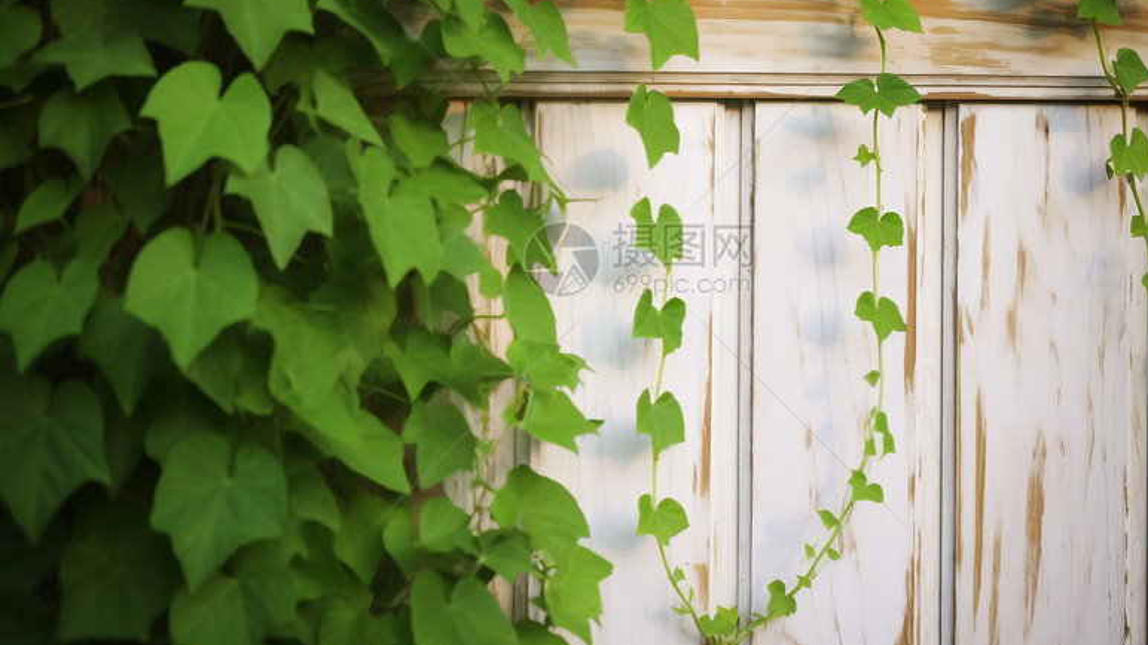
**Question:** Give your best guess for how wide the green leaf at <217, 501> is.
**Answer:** 9.0 cm

